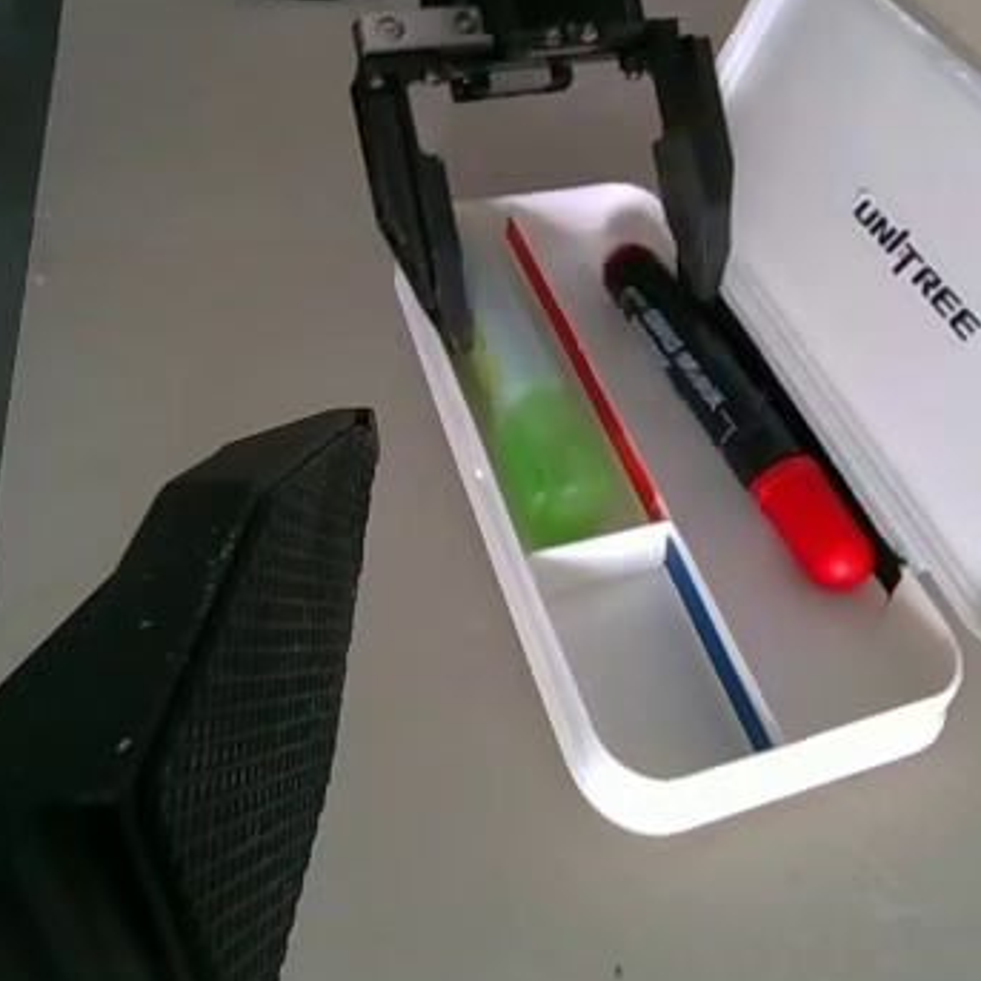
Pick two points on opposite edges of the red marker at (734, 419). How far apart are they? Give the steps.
True size ≈ 1.8 cm
Edges: (709, 439), (765, 398)
Apparent size = √((765 − 709)² + (439 − 398)²) = 69 px
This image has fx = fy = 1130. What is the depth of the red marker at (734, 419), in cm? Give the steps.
Distance from the camera = focal length × true size ÷ apparent size = 1130 × 1.8 ÷ 69 = 29.5 cm
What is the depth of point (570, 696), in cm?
23.0
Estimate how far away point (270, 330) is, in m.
0.331
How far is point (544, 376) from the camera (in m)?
0.299
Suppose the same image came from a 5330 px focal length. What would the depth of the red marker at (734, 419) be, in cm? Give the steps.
Distance from the camera = focal length × true size ÷ apparent size = 5330 × 1.8 ÷ 69 = 139.0 cm
